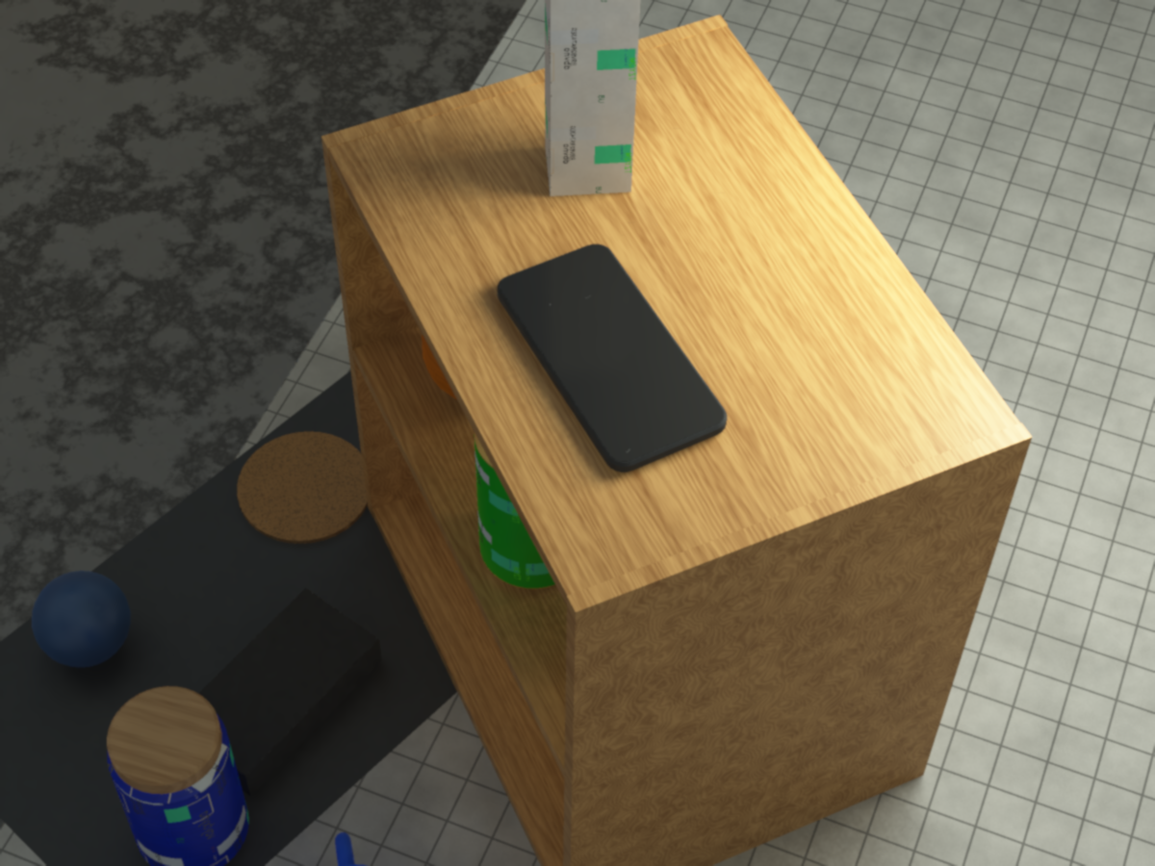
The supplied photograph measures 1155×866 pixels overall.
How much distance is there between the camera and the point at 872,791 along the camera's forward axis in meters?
1.343

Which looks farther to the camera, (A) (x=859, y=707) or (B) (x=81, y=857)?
(B) (x=81, y=857)

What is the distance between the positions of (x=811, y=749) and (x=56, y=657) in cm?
52.0

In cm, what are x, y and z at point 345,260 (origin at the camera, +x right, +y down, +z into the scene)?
(-14.6, -10.9, 125.8)

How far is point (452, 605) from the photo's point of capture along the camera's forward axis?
4.680ft

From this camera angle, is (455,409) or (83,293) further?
(83,293)

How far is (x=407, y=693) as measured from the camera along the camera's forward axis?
54.92 inches

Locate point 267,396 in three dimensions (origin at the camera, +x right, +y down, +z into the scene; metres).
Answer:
(-0.415, -0.048, 2.679)

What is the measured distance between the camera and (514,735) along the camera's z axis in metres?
1.364

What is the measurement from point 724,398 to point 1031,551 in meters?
0.489

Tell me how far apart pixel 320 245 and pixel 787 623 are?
1.849 meters

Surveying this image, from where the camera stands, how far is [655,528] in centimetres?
101.8

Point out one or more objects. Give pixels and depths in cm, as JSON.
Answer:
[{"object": "phone", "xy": [611, 357], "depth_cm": 107.5}, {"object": "ball", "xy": [81, 619], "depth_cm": 135.7}]

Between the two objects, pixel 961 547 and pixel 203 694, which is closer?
pixel 961 547

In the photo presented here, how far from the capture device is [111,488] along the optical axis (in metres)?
2.586

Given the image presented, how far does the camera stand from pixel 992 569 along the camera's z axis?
1.463 m

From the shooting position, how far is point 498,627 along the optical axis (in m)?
1.199

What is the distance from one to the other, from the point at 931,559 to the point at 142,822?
51.6 centimetres
